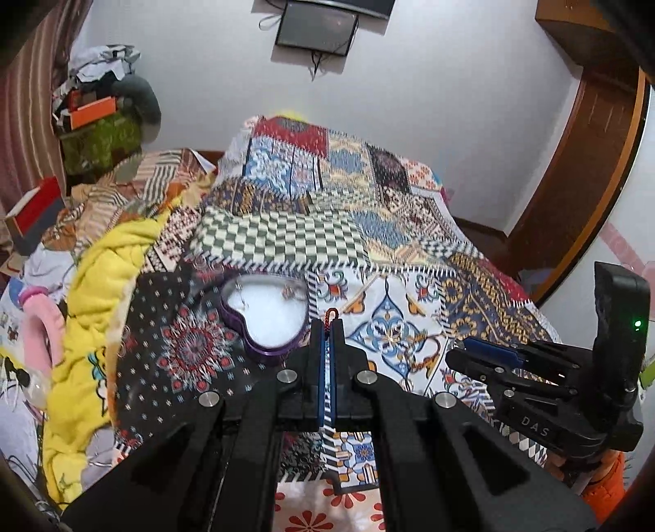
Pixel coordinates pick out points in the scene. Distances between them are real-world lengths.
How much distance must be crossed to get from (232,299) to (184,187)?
0.74 meters

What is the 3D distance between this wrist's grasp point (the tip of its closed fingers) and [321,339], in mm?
29

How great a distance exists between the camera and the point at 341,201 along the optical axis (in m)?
0.56

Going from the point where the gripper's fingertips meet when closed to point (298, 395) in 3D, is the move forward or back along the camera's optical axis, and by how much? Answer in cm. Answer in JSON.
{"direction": "back", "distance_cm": 5.8}

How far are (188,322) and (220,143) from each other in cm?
150.2

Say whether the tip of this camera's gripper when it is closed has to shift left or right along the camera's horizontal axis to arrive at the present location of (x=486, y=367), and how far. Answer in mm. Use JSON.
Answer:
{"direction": "right", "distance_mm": 112}

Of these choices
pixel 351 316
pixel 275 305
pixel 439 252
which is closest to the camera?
pixel 275 305

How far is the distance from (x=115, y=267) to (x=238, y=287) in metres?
0.24

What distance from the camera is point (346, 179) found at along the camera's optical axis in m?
0.69

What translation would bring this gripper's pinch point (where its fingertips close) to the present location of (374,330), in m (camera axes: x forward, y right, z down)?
(0.177, 0.058, 0.050)

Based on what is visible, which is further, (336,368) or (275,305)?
(275,305)

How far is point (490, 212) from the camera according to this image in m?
1.91

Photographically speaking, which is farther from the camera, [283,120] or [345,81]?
[345,81]

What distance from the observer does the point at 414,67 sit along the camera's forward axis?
1105mm

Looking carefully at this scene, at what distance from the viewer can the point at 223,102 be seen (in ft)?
3.89

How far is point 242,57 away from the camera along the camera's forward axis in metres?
1.00

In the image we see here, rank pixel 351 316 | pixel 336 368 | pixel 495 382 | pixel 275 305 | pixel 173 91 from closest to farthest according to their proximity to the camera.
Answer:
pixel 336 368, pixel 495 382, pixel 275 305, pixel 351 316, pixel 173 91

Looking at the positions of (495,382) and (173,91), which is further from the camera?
(173,91)

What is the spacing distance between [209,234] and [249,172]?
29.0 cm

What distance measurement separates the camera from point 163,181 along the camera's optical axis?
2.468ft

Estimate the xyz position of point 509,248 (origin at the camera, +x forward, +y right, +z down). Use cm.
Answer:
(184.4, 163.4, -13.9)

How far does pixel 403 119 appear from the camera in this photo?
4.454 ft

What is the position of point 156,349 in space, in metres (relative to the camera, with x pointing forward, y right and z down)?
(0.228, -0.197, 0.098)

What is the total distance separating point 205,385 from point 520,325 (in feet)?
1.36

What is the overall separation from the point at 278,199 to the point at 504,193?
6.872 feet

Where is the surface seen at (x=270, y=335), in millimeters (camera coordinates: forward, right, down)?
(238, -57, 71)

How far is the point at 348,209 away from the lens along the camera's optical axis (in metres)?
0.51
